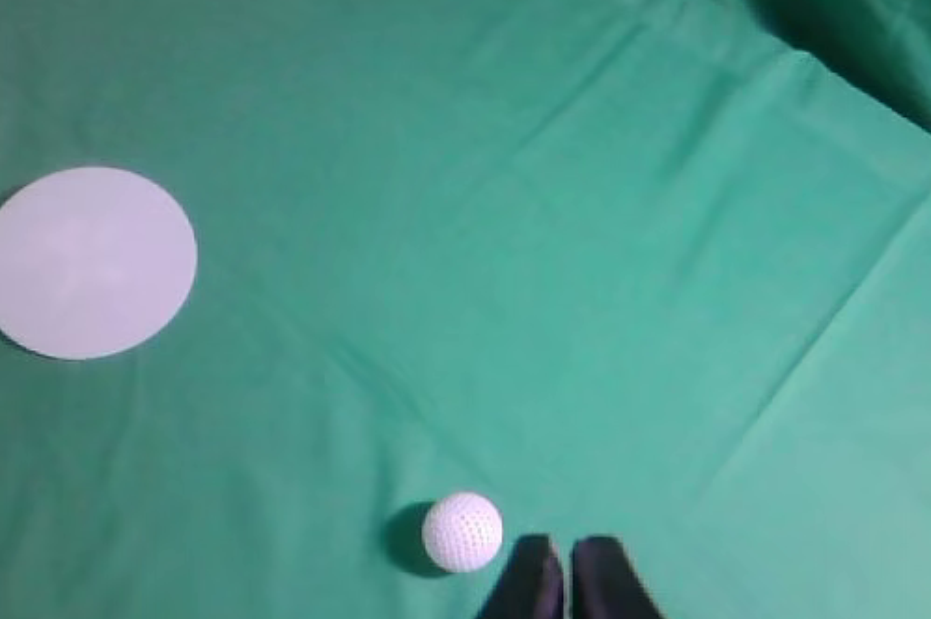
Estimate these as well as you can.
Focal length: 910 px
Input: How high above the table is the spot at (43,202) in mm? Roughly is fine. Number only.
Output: 16
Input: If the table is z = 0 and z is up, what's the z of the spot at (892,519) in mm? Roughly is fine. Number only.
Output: 0
